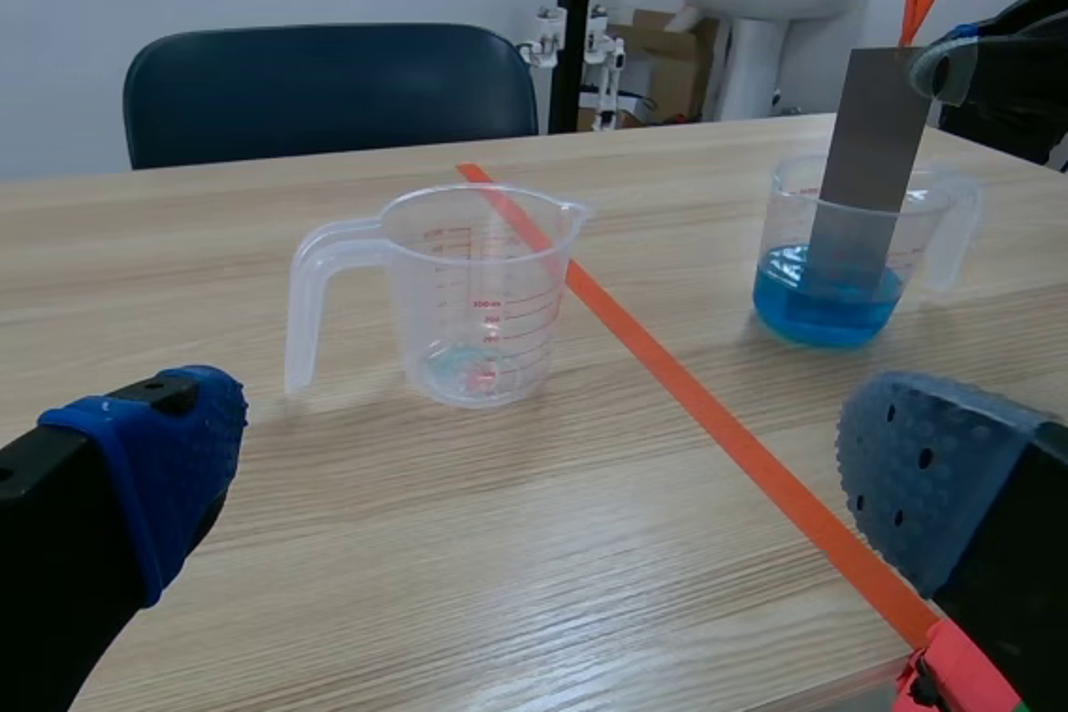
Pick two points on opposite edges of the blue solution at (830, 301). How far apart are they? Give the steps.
Actual size: about 7.3 cm
Edge pixels: (756, 280), (888, 318)
Size in pixels = sqrt((888 - 756)^2 + (318 - 280)^2) = 137 px
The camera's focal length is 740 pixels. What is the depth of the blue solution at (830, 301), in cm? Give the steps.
Depth = focal length * actual size / size in pixels = 740 * 7.3 / 137 = 39.4 cm
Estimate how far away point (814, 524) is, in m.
0.31
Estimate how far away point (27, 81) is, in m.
0.92
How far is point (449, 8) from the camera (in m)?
1.61
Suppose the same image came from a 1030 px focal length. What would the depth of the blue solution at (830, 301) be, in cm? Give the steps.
Depth = focal length * actual size / size in pixels = 1030 * 7.3 / 137 = 54.9 cm
